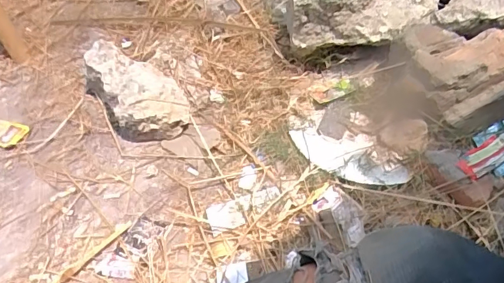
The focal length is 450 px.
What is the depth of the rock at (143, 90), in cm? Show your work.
Edges: (84, 53), (189, 123)
Physical span ≈ 30.1 cm
Apparent span = √((189 - 84)² + (123 - 53)²) = 126 px
Distance from the camera = focal length · physical span / apparent span = 450 · 30.1 / 126 = 107.5 cm
